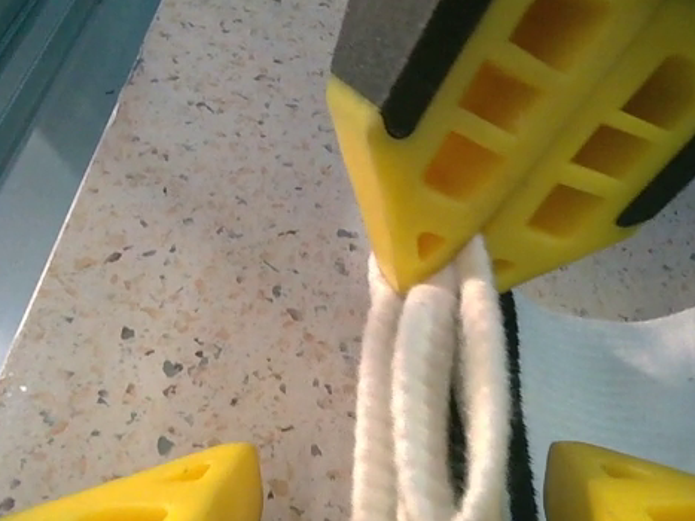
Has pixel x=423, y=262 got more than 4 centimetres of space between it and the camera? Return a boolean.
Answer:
True
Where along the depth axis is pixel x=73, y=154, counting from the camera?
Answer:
16.3 centimetres.
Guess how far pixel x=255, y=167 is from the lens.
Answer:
16.7 centimetres.
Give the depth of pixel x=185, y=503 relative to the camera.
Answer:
7.2 centimetres.
